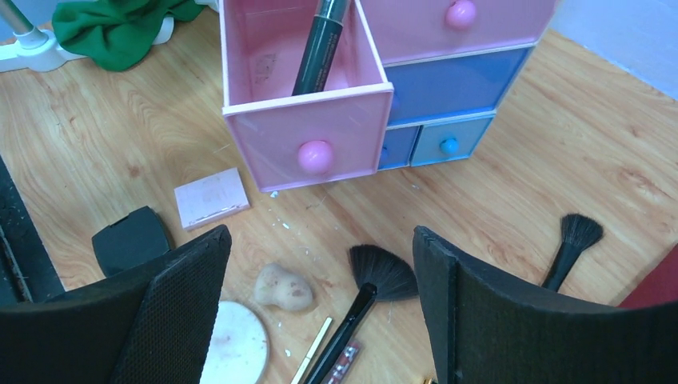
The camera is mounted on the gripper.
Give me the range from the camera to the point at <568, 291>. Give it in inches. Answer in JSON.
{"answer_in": 13.3}
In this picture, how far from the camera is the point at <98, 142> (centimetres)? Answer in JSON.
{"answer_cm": 42.7}
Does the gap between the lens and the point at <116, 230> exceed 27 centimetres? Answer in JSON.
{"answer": true}
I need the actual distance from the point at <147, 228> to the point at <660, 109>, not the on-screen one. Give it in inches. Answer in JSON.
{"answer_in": 25.0}
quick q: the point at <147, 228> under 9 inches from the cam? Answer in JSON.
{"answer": false}
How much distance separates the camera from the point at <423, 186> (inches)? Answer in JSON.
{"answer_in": 15.5}
